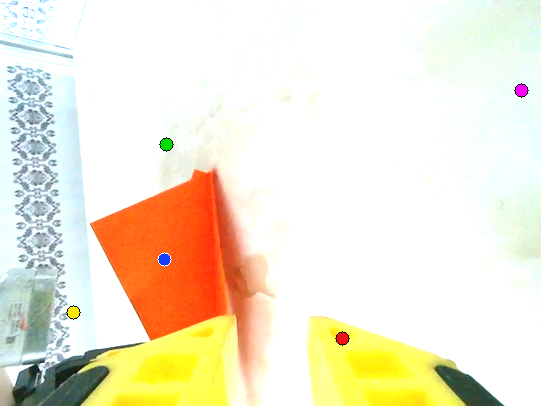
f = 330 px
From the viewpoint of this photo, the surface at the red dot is 75mm away.
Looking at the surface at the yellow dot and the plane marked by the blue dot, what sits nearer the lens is the plane marked by the blue dot.
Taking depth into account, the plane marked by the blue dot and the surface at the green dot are 125mm apart.
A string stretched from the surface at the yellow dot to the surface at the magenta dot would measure 743mm.
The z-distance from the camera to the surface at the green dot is 305mm.
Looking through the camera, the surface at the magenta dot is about 98mm away.
